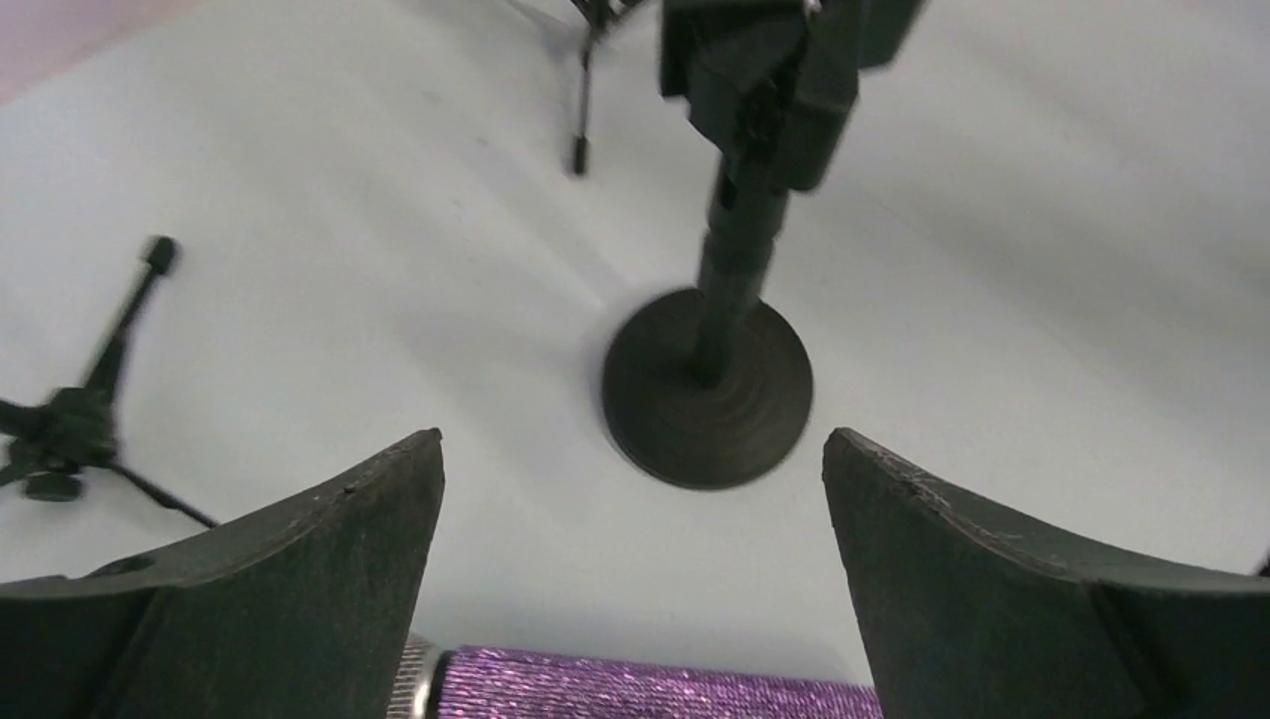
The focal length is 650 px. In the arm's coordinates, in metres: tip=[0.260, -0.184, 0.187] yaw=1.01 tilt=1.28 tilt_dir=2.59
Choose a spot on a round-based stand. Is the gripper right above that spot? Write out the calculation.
Round-based stand: pixel (707, 438)
Going straight down, the gripper lands at: (650, 546)
Error right in the picture ≈ 0.028 m
Error up in the picture ≈ 0.049 m
Picture right, in the arm's axes = (cos(yaw), sin(yaw)) = (cos(1.01), sin(1.01)) = (0.532, 0.847)
Picture up, in the arm's axes = (-sin(yaw), cos(yaw)) = (-0.847, 0.532)
Move = error right × picture right + error up × picture up = 0.028 × (0.532, 0.847) + 0.049 × (-0.847, 0.532) = (-0.027, 0.050) m
Target = tip + move = (0.260, -0.184) + (-0.027, 0.050) = (0.233, -0.134) m
Length of the move = √((-0.027)² + 0.050²) = 0.057 m
Lined up (within 0.02 m)? 0.057 ≥ 0.02, so no
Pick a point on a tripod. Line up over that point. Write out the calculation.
Tripod: pixel (63, 435)
Going straight down, the gripper lands at: (650, 546)
Error right in the picture ≈ -0.267 m
Error up in the picture ≈ 0.044 m
Picture right, in the arm's axes = (cos(yaw), sin(yaw)) = (cos(1.01), sin(1.01)) = (0.532, 0.847)
Picture up, in the arm's axes = (-sin(yaw), cos(yaw)) = (-0.847, 0.532)
Move = error right × picture right + error up × picture up = -0.267 × (0.532, 0.847) + 0.044 × (-0.847, 0.532) = (-0.179, -0.203) m
Target = tip + move = (0.260, -0.184) + (-0.179, -0.203) = (0.081, -0.387) m
Length of the move = √((-0.179)² + (-0.203)²) = 0.271 m
Lined up to begin with (within 0.02 m)? 0.271 ≥ 0.02, so no
